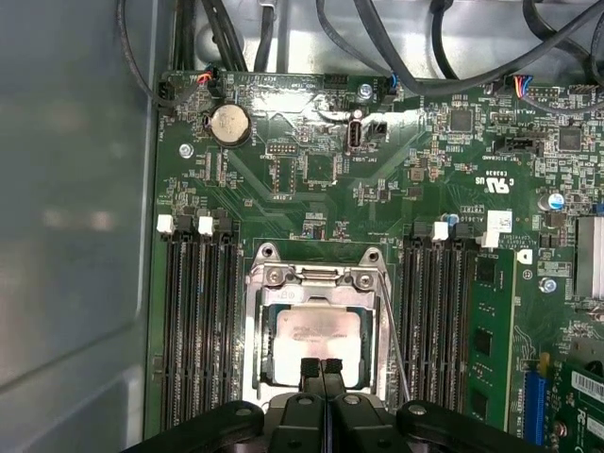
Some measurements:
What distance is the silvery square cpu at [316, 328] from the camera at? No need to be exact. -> 7 in
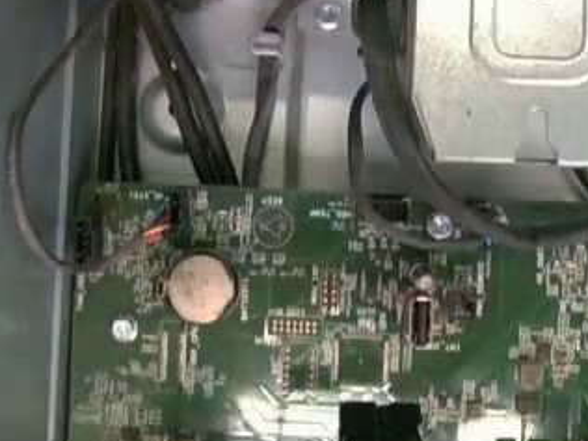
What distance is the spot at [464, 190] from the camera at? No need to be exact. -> 9 in
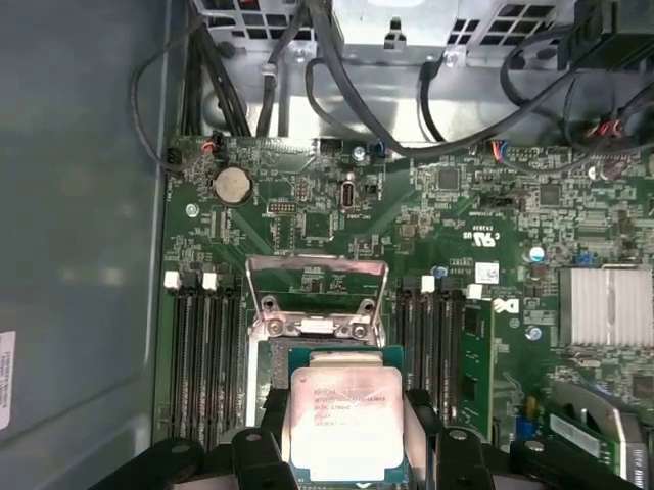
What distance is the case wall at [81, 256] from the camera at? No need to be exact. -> 6 in
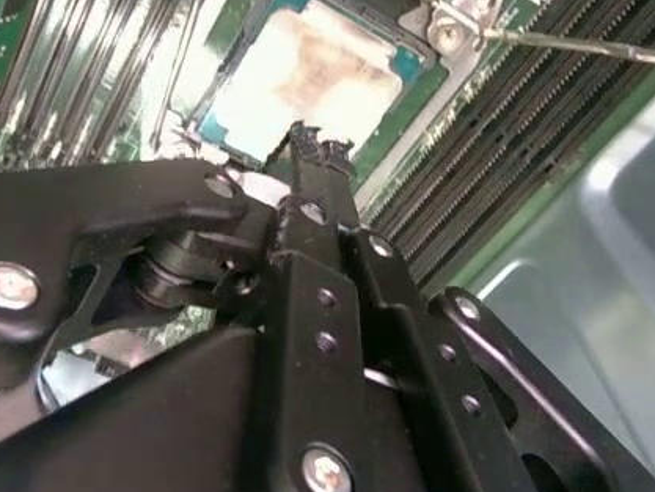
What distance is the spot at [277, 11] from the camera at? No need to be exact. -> 6 in
